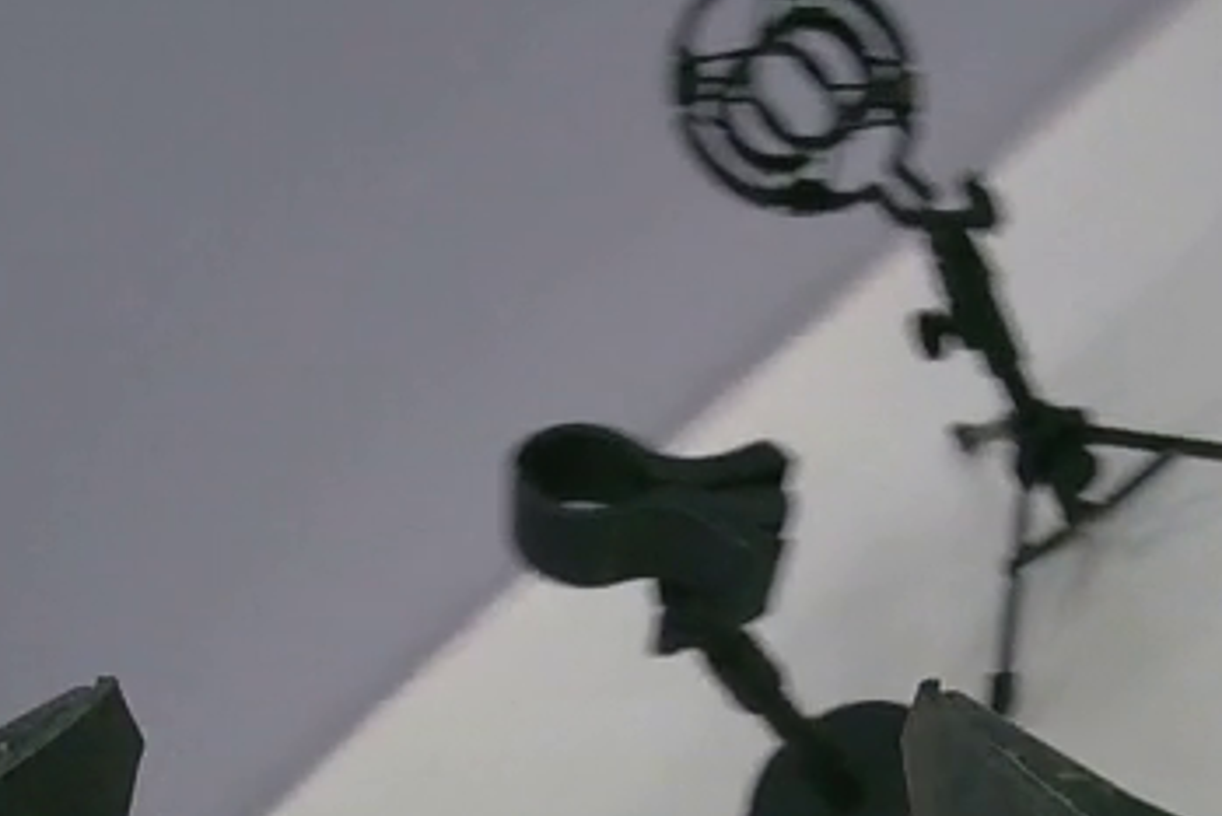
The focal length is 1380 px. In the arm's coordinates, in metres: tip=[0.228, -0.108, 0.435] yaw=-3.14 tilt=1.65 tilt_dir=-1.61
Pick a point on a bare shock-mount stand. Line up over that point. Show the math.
Bare shock-mount stand: at (782, 155)
Spot straight below the gripper: below the picture
Offset right in the picture ≈ -0.002 m
Offset up in the picture ≈ 0.395 m
Picture right, in the arm's axes = (cos(yaw), sin(yaw)) = (cos(-3.14), sin(-3.14)) = (-1.000, -0.002)
Picture up, in the arm's axes = (-sin(yaw), cos(yaw)) = (0.002, -1.000)
Move = offset right × picture right + offset up × picture up = -0.002 × (-1.000, -0.002) + 0.395 × (0.002, -1.000) = (0.003, -0.395) m
Target = tip + move = (0.228, -0.108) + (0.003, -0.395) = (0.231, -0.503) m
Distance to move = √(0.003² + (-0.395)²) = 0.395 m
Lined up before moving (within 0.02 m)? 0.395 ≥ 0.02, so no
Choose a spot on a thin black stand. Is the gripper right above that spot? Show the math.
Thin black stand: at (611, 513)
Spot straight below the gripper: below the picture
Offset right in the picture ≈ -0.084 m
Offset up in the picture ≈ 0.238 m
Picture right, in the arm's axes = (cos(yaw), sin(yaw)) = (cos(-3.14), sin(-3.14)) = (-1.000, -0.002)
Picture up, in the arm's axes = (-sin(yaw), cos(yaw)) = (0.002, -1.000)
Move = offset right × picture right + offset up × picture up = -0.084 × (-1.000, -0.002) + 0.238 × (0.002, -1.000) = (0.084, -0.238) m
Target = tip + move = (0.228, -0.108) + (0.084, -0.238) = (0.312, -0.346) m
Distance to move = √(0.084² + (-0.238)²) = 0.252 m
Lined up (within 0.02 m)? 0.252 ≥ 0.02, so no
